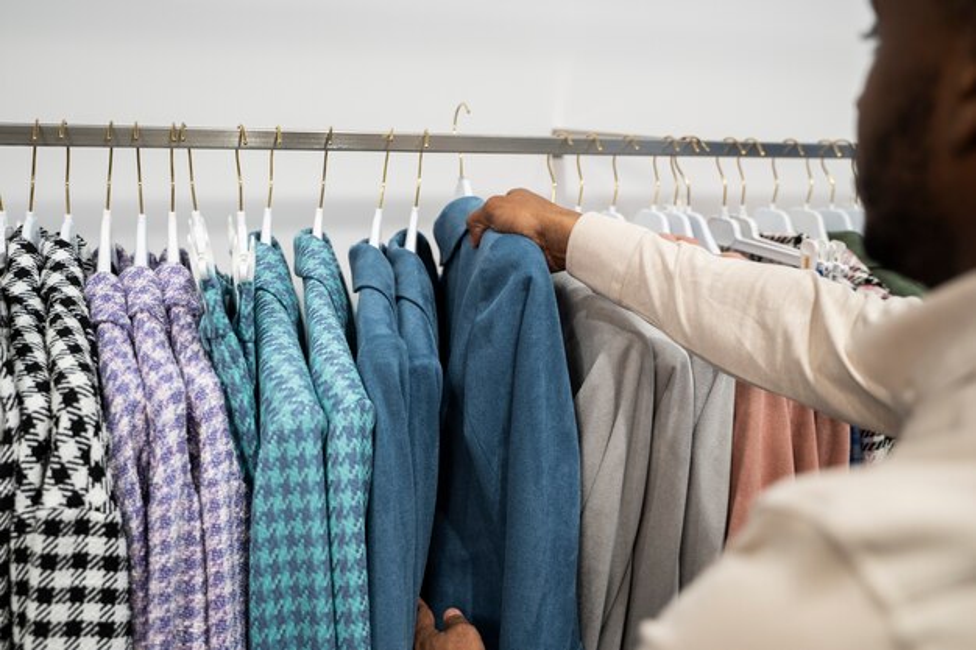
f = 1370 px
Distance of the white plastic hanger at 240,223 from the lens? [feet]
Estimated at 5.9 ft.
